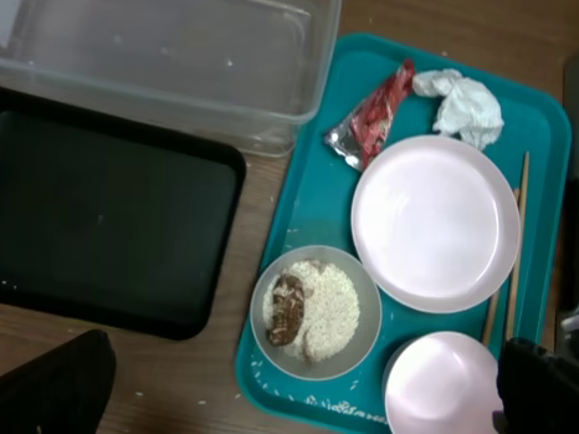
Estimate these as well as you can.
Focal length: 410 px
The lateral move that lines the hand up with the black tray seen at (73, 210) is 0.229 m to the left.
The side offset from the fingertips to the teal tray seen at (338, 404) works out to 0.030 m to the right.
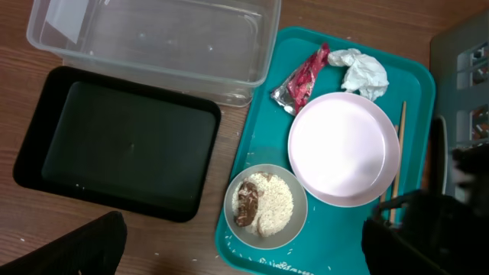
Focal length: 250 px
The lateral move that lines the hand up with the black tray seen at (116, 150) is 0.206 m to the left.
The side offset from the fingertips to the teal tray seen at (325, 248) works out to 0.127 m to the right.
